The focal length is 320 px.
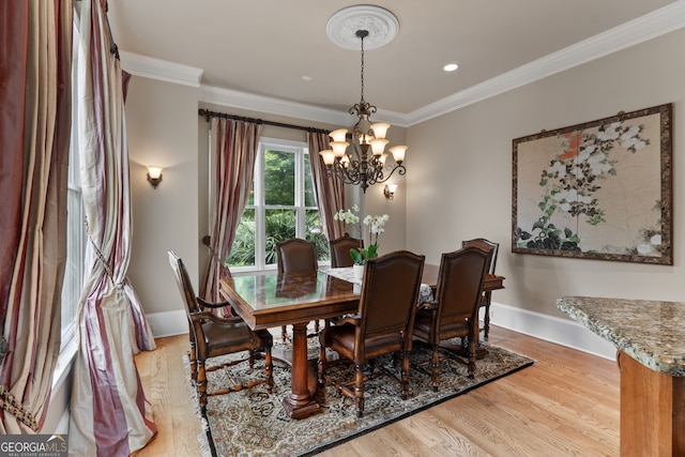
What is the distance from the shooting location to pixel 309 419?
2191 mm

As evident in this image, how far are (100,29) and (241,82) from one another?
2.06 metres

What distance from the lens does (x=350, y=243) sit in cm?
408

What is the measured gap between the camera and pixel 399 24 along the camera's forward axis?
2896mm

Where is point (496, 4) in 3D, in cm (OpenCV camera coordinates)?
(125, -182, 264)

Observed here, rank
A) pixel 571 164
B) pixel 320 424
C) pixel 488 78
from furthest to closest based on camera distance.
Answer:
1. pixel 488 78
2. pixel 571 164
3. pixel 320 424

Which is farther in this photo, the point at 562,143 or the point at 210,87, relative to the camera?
the point at 210,87

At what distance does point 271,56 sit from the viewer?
347cm

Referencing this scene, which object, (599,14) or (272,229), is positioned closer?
(599,14)

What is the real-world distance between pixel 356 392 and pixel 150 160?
328 cm

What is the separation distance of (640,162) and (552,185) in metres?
0.75

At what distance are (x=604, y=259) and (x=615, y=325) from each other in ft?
9.24

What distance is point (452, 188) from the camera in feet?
15.8

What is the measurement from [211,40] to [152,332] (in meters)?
3.19

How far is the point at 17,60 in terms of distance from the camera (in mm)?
902

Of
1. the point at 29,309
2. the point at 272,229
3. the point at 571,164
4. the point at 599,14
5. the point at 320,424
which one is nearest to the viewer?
the point at 29,309

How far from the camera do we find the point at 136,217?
3.60 m

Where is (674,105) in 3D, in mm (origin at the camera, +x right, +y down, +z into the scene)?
(2836, -1050, 2770)

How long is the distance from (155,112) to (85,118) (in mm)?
1788

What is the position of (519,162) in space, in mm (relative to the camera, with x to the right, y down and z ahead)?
(2122, -795, 3889)

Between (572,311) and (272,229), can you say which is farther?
(272,229)

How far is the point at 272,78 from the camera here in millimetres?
3990

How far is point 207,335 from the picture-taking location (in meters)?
2.31
